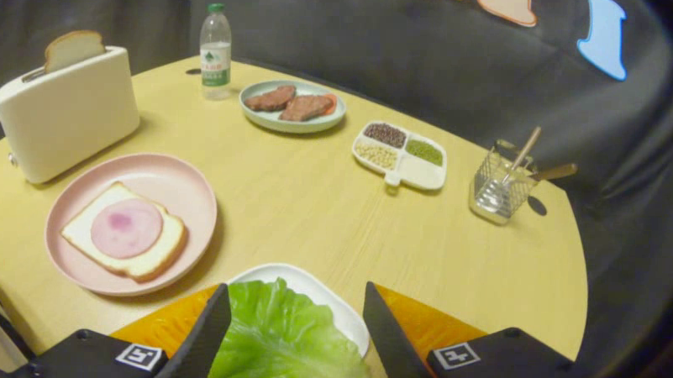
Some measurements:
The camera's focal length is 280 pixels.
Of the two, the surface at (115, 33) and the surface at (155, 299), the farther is the surface at (115, 33).
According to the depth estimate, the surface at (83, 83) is 218 mm from the camera.
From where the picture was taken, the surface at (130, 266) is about 192 mm away.
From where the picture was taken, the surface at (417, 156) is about 458 mm away.
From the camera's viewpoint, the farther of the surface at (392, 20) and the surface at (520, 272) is the surface at (392, 20).
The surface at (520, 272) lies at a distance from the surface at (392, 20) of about 650 mm.
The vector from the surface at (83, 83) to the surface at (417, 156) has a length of 536 mm.
